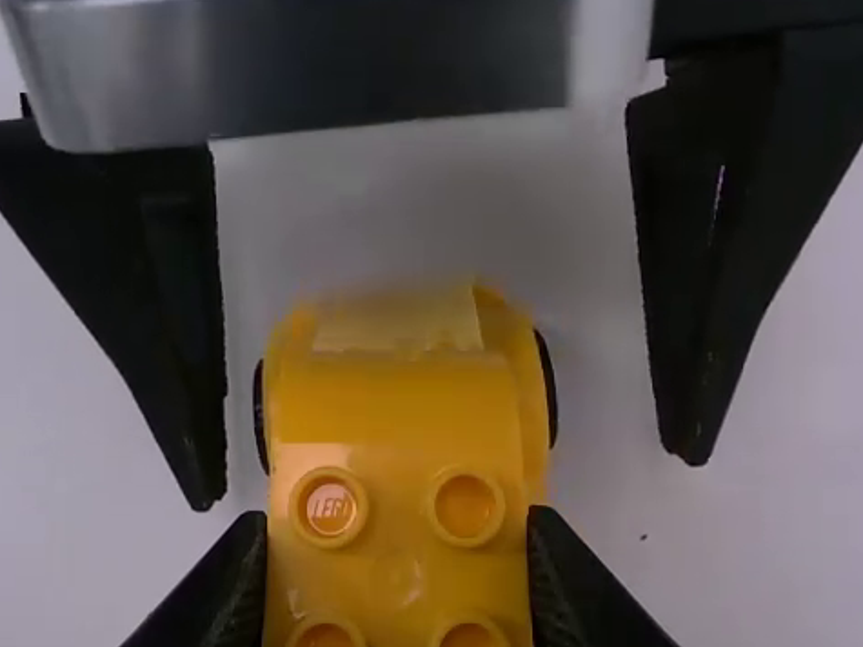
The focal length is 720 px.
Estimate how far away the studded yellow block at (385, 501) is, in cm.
8.6
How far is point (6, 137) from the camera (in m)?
0.100
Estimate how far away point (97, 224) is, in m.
0.107
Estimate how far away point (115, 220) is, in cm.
10.7
